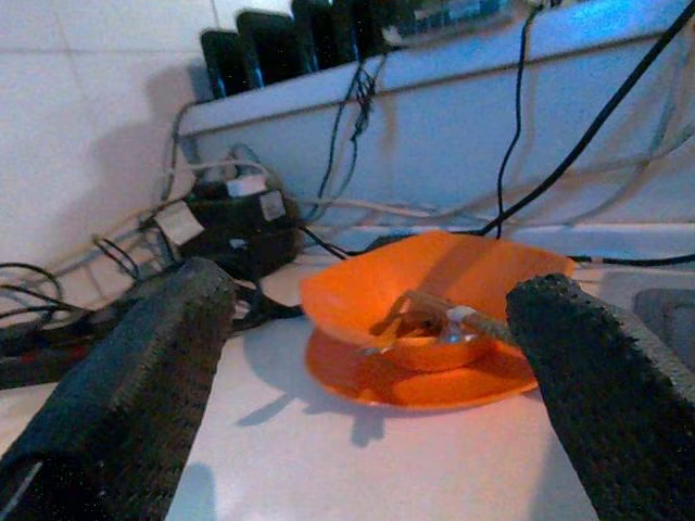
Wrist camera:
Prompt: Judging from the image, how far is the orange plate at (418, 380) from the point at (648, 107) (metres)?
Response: 0.301 m

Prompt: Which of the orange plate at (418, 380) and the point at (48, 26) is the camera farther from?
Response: The point at (48, 26)

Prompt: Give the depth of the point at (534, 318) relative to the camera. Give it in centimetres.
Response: 9.1 cm

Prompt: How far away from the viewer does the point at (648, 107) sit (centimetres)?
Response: 36.6 cm

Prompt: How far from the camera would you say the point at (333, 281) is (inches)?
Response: 14.9 in

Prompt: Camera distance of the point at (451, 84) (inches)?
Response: 17.7 in

